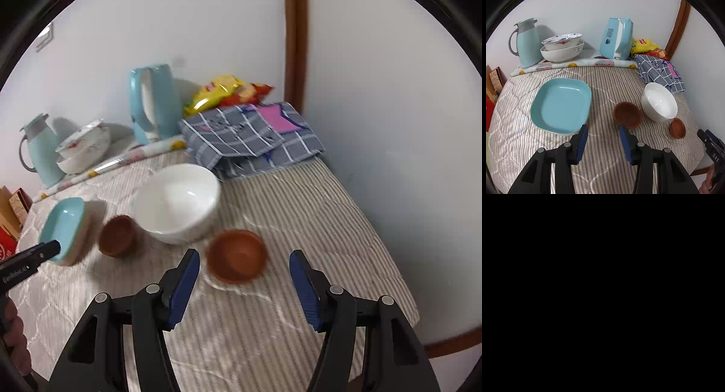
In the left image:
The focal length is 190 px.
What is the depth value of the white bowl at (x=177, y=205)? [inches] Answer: 11 in
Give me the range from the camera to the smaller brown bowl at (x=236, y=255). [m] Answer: 0.22 m
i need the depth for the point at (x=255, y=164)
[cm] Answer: 34 cm
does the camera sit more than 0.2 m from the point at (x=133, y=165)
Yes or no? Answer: Yes
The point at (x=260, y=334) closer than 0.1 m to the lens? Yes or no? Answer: No
